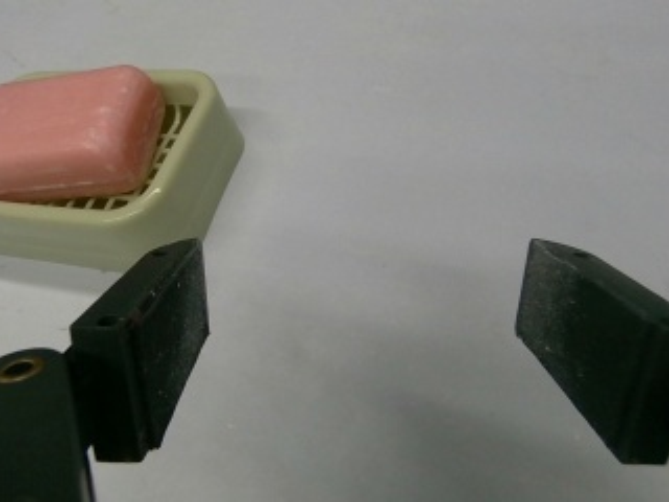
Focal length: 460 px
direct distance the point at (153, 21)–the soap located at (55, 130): 6.3 inches
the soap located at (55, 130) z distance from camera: 6.6 inches
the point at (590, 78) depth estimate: 7.8 inches
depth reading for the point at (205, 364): 6.2 inches
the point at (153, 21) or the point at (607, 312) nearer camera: the point at (607, 312)
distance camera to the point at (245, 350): 6.2 inches
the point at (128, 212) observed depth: 6.2 inches
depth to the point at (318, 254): 6.9 inches
